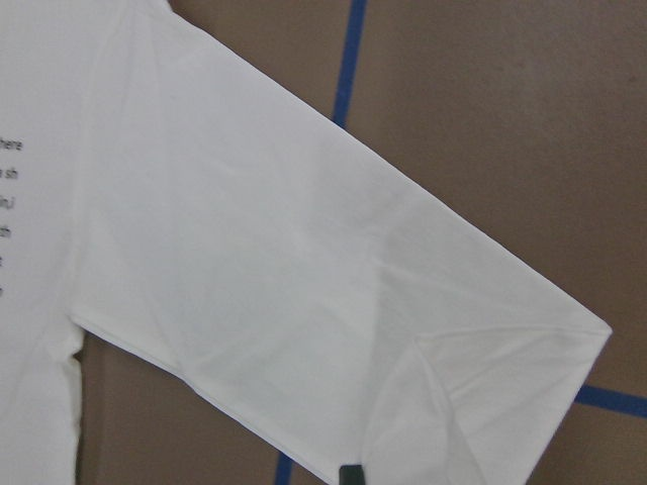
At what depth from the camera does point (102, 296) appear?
32.9 cm

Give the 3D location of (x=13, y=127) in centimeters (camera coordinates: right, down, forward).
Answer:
(-23.0, -8.4, 34.4)

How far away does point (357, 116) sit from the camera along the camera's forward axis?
0.286m

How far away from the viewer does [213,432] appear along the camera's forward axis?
0.312 metres

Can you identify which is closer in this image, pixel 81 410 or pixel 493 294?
pixel 493 294

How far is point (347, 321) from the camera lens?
280 mm

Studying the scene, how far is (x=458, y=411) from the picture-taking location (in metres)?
0.253

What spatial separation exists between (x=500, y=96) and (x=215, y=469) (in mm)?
295

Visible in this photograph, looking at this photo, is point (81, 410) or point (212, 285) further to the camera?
point (81, 410)

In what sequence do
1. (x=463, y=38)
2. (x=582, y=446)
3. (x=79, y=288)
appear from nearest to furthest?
(x=582, y=446)
(x=463, y=38)
(x=79, y=288)

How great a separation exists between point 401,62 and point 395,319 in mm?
154

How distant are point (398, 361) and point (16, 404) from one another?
287 millimetres

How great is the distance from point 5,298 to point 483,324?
33.5 cm

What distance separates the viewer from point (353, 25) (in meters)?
0.288

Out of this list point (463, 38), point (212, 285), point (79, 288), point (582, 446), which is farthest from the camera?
point (79, 288)

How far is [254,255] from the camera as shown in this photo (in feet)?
0.976

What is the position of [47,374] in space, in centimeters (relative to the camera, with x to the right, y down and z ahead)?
(-20.4, 9.8, 34.3)

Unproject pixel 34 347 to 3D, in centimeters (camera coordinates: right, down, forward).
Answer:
(-21.4, 7.8, 34.5)

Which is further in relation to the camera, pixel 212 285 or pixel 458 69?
pixel 212 285

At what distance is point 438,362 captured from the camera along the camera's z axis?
0.853 ft

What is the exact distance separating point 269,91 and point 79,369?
24.5 cm

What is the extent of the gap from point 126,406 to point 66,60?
252 mm

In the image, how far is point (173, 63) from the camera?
0.313m
